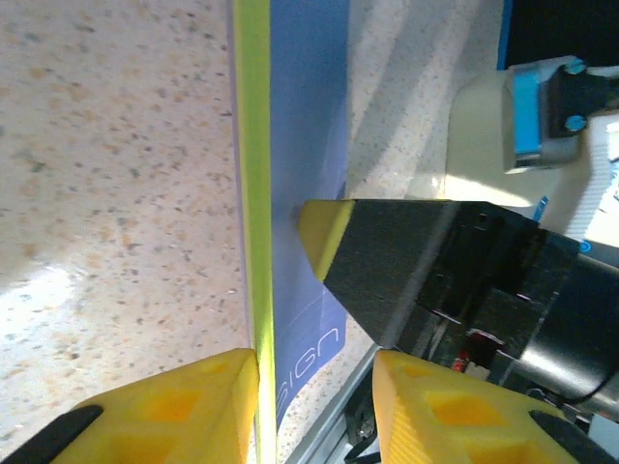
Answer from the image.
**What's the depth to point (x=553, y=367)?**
133 mm

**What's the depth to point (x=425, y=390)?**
70 mm

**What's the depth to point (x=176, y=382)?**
72 mm

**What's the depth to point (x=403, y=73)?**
245 mm

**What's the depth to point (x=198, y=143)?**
134 mm

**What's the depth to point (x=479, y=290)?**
132 mm

